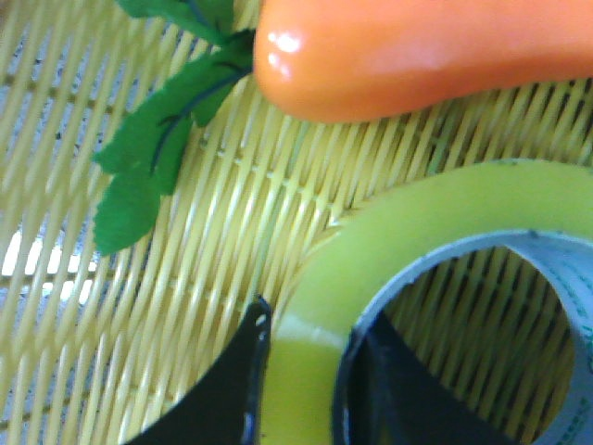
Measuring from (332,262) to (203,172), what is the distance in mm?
64

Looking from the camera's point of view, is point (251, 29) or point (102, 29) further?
point (102, 29)

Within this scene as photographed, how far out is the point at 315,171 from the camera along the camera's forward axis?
0.471 feet

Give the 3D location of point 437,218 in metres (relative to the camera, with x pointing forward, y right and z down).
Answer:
(0.092, 0.028, 0.001)

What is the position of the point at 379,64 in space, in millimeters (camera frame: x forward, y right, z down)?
(108, 19, -35)

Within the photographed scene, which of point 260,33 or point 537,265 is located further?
point 537,265

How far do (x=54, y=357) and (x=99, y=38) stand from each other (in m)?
0.103

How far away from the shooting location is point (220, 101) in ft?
0.447

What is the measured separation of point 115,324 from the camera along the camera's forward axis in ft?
0.474

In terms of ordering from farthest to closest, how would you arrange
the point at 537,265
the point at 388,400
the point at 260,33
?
the point at 537,265 → the point at 260,33 → the point at 388,400

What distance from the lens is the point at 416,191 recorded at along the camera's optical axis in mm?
93

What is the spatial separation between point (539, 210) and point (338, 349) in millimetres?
49

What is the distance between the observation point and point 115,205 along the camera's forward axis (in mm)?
116

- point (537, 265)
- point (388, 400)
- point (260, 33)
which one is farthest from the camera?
point (537, 265)

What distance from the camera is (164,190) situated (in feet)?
0.437

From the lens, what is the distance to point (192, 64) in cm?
11.2

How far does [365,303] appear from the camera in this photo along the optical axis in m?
0.092

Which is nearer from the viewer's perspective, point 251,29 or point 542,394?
point 251,29

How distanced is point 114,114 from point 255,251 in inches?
2.49

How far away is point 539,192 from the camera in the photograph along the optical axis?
93 millimetres

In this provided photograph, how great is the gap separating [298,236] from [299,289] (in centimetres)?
5.2

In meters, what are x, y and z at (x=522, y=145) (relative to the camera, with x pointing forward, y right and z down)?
(0.146, 0.071, -0.022)

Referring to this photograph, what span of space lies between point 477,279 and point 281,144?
77 mm
